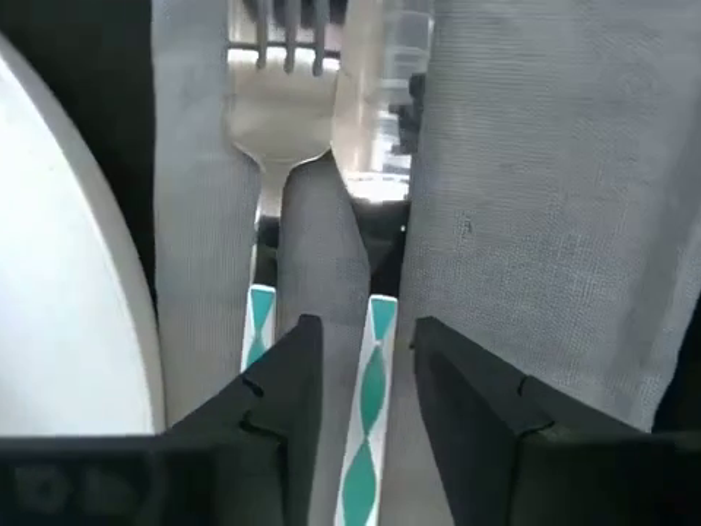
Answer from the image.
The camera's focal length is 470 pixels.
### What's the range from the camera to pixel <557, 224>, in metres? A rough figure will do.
0.11 m

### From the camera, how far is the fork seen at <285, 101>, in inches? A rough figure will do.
4 in

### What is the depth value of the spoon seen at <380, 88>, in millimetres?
104 mm

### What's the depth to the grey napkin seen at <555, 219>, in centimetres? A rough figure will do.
11 cm

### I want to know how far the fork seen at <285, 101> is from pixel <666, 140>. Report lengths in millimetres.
82 mm

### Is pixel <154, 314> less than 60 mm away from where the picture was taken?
No

